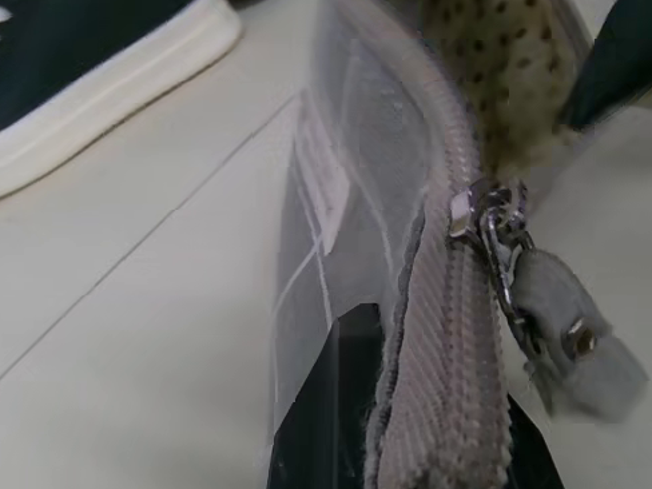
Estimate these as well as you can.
### Tell me how far into the scene the grid pouch at (445, 287) sits, measured from the camera.
Options: 3.7 inches | 1.9 inches | 5.3 inches | 2.6 inches
2.6 inches

### Tell me how far into the scene the point at (62, 50) sits, measured from the camera.
Options: 8.9 inches | 13.6 inches
13.6 inches

### Q: distance between the grid pouch at (445, 287) and the point at (503, 199)?
0.6 inches

### Next, the distance between the point at (174, 114) and the point at (124, 43).
Options: 2.2 inches | 1.1 inches
2.2 inches

### Compared with the point at (124, 43), is the point at (480, 299) closer to the camera?
Options: Yes | No
Yes

### Compare the depth of the point at (389, 328) and the point at (174, 114). Which is farther?
Options: the point at (389, 328) | the point at (174, 114)
the point at (174, 114)

### Tell me which of the point at (503, 199) and the point at (624, 42) is more distant from the lens.
Options: the point at (503, 199) | the point at (624, 42)
the point at (624, 42)

